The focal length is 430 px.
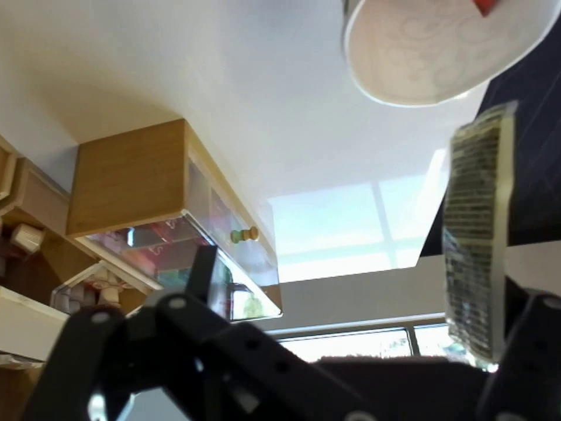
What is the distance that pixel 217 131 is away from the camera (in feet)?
1.304

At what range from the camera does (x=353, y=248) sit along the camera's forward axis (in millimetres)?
671

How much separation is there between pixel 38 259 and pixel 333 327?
247.8cm

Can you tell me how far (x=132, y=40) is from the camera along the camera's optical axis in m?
0.300

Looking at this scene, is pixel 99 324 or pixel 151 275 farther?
pixel 151 275

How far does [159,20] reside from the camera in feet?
0.948

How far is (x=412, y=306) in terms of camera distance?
2.769 metres

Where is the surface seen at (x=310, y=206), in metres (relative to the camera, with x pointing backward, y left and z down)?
(-0.541, -0.036, -0.005)

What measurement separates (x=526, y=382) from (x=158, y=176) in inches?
12.41

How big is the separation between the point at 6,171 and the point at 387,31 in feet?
1.111

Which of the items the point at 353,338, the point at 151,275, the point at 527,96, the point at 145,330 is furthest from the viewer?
the point at 353,338

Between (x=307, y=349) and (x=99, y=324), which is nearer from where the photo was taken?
(x=99, y=324)

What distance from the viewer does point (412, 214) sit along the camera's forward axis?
58.5 cm

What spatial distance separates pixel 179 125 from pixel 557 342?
33.3cm

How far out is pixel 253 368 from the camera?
8.3 cm

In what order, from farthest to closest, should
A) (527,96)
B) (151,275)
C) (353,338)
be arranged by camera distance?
(353,338), (527,96), (151,275)

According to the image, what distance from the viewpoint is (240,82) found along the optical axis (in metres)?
0.346

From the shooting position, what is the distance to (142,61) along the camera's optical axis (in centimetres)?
31.8

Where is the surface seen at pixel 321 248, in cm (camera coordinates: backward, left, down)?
(-66.1, -6.2, 5.9)

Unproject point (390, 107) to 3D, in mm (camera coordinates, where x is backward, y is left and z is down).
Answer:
(-392, -97, -92)

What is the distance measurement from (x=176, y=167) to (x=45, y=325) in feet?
0.672

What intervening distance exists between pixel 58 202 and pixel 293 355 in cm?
42.9

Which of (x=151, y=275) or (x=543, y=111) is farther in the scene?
(x=543, y=111)
